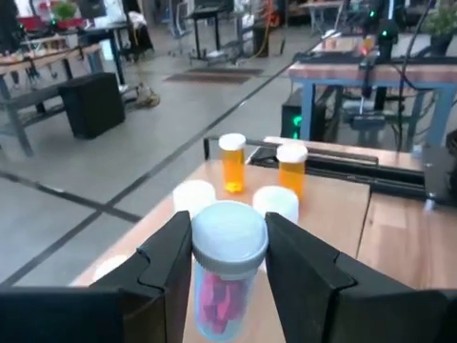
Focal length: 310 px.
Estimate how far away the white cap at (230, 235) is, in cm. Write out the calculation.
Actual span ≈ 2.5 cm
Endpoints: (230, 201), (230, 274)
Span in pixels = 274 - 201 = 73 px
Distance from the camera = focal length × actual span / span in pixels = 310 × 2.5 / 73 = 10.6 cm
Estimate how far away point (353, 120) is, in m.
2.294
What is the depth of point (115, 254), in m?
0.276
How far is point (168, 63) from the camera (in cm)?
499.9
